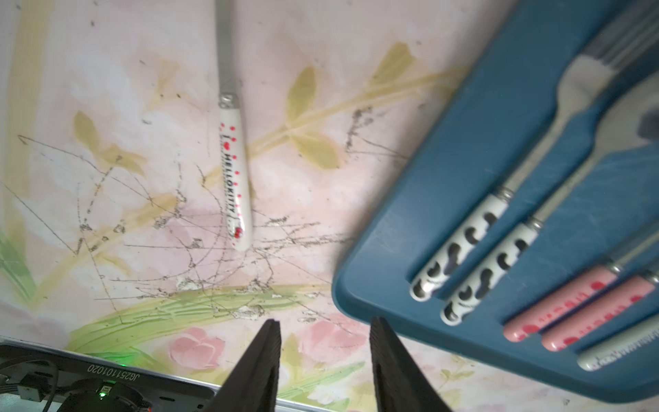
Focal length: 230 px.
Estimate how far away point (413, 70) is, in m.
0.109
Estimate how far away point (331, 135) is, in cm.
12.3
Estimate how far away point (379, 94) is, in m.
0.114
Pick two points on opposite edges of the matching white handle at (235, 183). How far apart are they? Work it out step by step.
Actual size ≈ 7.8 cm
Edge pixels: (229, 109), (241, 250)
Size in pixels = √((241 − 229)² + (250 − 109)²) = 142 px
